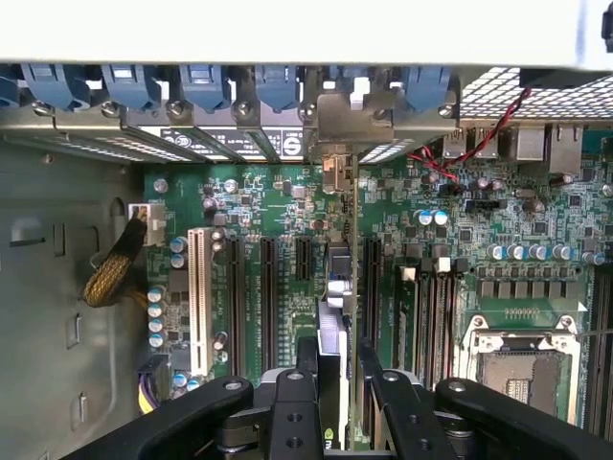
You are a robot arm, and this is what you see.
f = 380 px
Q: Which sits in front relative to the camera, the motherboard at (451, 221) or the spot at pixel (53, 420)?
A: The spot at pixel (53, 420)
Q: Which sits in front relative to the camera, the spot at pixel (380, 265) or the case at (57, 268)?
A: The case at (57, 268)
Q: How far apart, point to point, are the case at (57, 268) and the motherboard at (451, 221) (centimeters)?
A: Roughly 20.6 centimeters
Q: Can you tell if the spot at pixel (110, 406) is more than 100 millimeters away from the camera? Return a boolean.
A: True
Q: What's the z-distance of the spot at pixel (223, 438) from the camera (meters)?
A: Roughly 0.091 meters
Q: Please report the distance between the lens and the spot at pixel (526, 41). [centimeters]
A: Roughly 7.2 centimeters
